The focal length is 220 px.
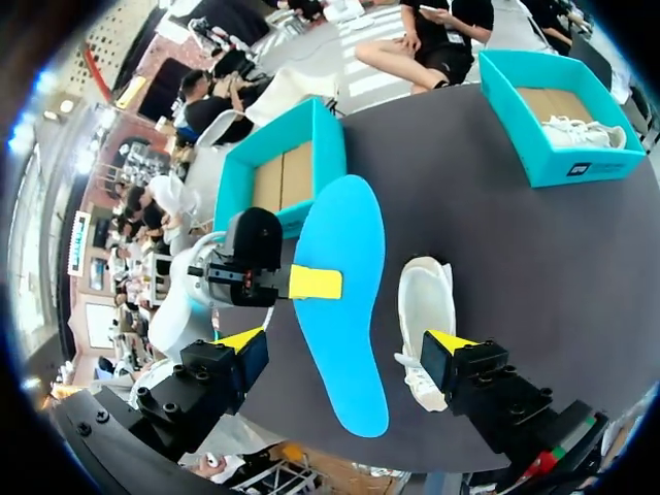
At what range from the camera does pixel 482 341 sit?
1.053 ft

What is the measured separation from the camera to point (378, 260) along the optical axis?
15.8 centimetres

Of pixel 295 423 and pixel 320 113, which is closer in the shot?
pixel 320 113

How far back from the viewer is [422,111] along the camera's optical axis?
1.428ft

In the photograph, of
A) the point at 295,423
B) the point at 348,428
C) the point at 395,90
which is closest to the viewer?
the point at 348,428

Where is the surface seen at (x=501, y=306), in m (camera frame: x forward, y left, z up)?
(0.314, -0.286, -0.097)

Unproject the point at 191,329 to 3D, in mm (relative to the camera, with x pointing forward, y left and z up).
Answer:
(258, 236, -116)

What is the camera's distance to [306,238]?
0.200m

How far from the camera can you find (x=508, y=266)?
317 millimetres

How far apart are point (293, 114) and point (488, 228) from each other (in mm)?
524

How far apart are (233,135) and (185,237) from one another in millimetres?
1099

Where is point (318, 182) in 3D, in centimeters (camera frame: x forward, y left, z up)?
(37.6, 4.9, 13.0)

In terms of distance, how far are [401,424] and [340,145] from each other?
0.676 metres

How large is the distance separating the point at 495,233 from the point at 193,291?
1.692 ft

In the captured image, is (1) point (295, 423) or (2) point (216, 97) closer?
(1) point (295, 423)

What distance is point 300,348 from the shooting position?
51.1 centimetres

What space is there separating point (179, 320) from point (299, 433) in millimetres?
512

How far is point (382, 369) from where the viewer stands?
0.406 meters

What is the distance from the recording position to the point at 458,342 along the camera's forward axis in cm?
8.8

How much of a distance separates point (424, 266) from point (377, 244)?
0.531 ft

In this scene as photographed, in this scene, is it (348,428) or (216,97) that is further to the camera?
(216,97)

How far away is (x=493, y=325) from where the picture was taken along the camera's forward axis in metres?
0.316

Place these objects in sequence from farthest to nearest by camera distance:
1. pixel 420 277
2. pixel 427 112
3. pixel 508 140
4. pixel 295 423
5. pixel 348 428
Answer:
1. pixel 295 423
2. pixel 427 112
3. pixel 508 140
4. pixel 420 277
5. pixel 348 428
